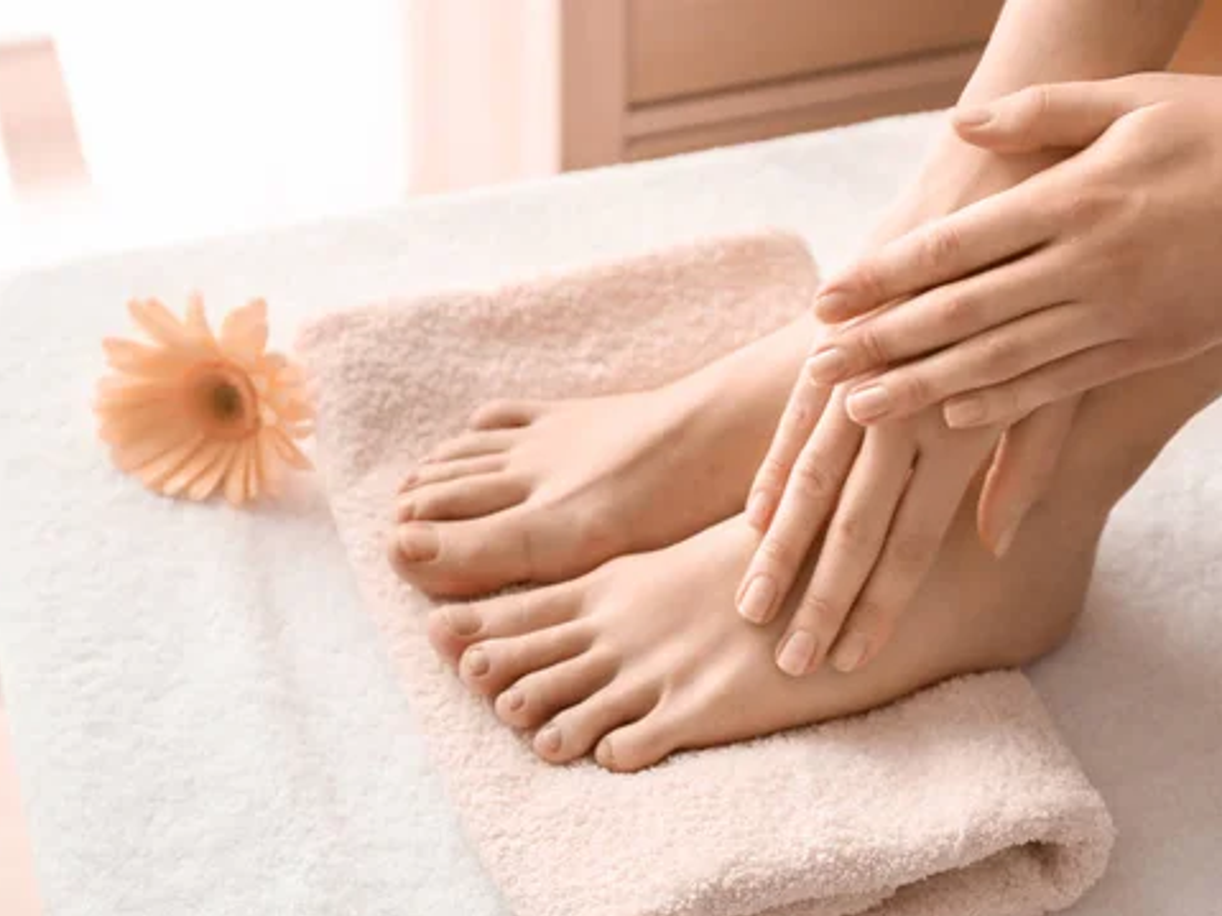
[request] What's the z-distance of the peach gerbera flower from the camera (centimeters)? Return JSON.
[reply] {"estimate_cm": 107.6}
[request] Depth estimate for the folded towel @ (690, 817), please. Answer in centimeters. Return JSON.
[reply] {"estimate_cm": 92.4}
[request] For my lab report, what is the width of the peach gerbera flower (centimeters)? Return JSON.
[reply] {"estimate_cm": 8.8}
